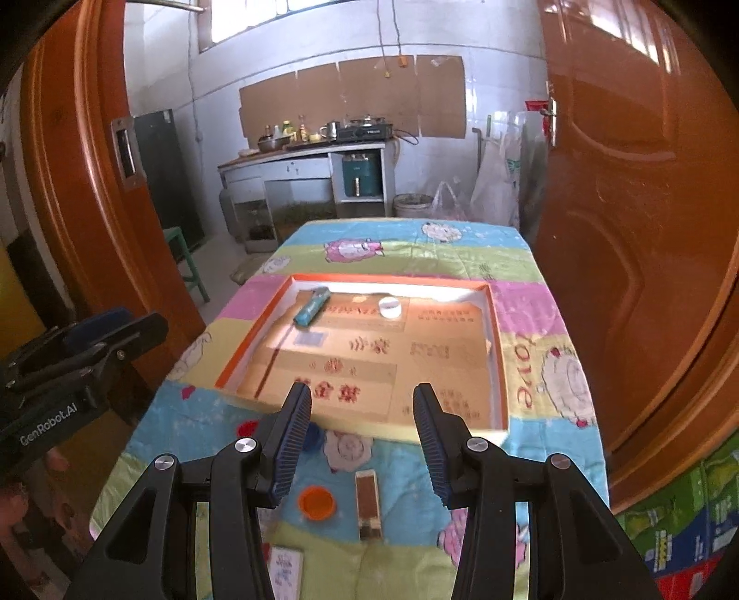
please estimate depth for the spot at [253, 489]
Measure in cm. 6.2
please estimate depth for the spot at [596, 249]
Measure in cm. 54.0
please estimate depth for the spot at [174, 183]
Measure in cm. 204.4
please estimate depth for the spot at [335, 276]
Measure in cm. 42.2
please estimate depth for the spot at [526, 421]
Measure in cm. 24.1
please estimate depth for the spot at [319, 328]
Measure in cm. 36.9
